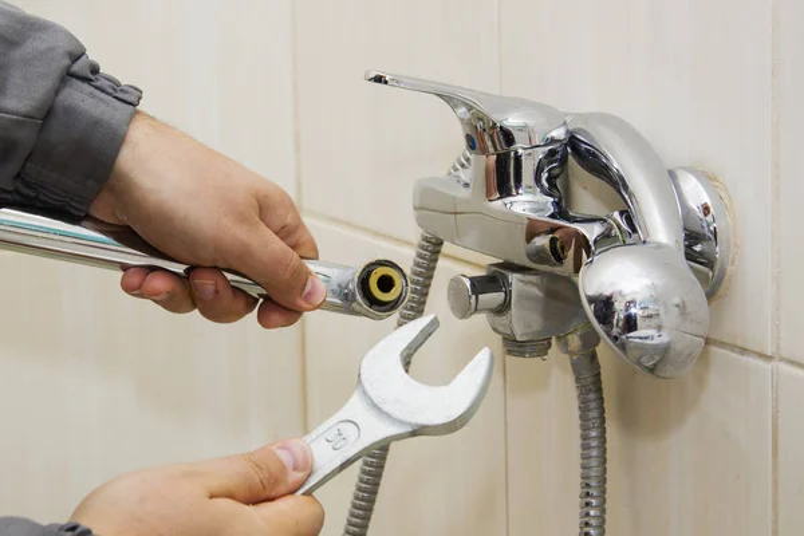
Estimate the distance from the camera to the metal spanner. Use cm. Round it. Just the number.
=> 81
Find the depth of the gray jacket cuff seen at (77, 142). Use cm. Round it. Just the number.
=> 95
